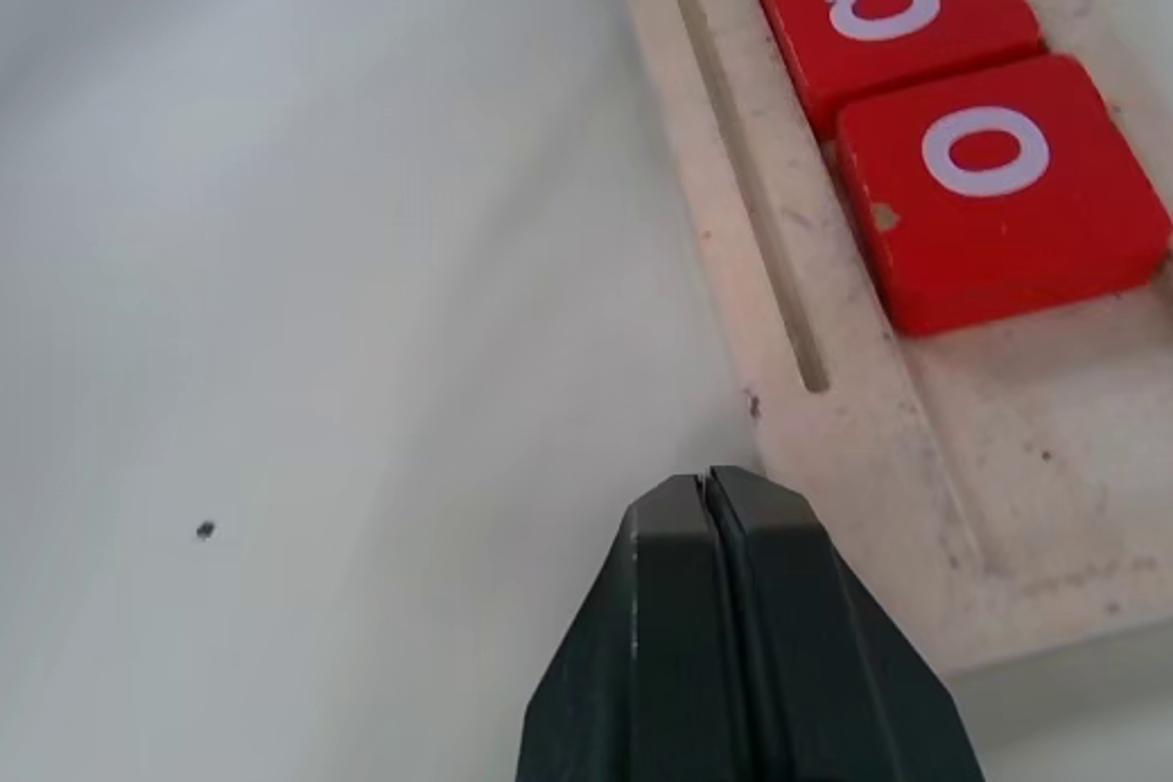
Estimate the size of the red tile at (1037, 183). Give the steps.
Actual size: about 3.1 cm
Edges: (863, 224), (1136, 160)
Size in pixels = sqrt((1136 - 863)^2 + (224 - 160)^2) = 280 px
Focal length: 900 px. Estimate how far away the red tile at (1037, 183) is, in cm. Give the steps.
Distance = focal length * actual size / size in pixels = 900 * 3.1 / 280 = 10.0 cm
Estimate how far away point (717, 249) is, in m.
0.114
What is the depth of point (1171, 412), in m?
0.098
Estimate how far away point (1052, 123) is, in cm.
10.5
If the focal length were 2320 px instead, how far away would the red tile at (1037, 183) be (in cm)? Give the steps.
Distance = focal length * actual size / size in pixels = 2320 * 3.1 / 280 = 25.7 cm
